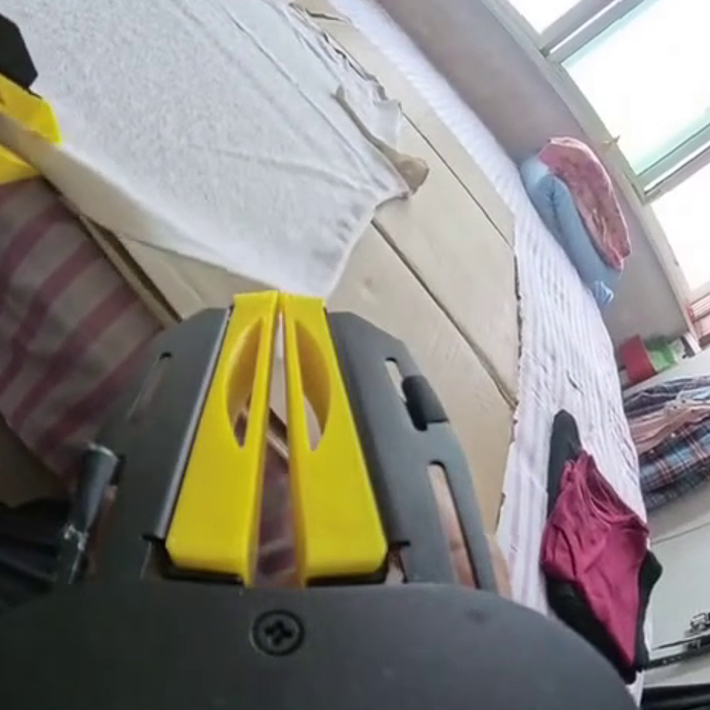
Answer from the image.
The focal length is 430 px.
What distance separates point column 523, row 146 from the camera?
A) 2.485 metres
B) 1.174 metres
A
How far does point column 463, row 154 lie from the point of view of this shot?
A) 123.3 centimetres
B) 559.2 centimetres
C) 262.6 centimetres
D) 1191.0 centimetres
A
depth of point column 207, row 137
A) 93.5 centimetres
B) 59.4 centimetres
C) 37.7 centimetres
C
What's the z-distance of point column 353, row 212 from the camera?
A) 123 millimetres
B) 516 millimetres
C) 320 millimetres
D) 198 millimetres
B
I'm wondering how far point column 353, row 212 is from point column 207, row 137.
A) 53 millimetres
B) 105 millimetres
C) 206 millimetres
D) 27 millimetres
C
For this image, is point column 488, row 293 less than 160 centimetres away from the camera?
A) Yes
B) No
A
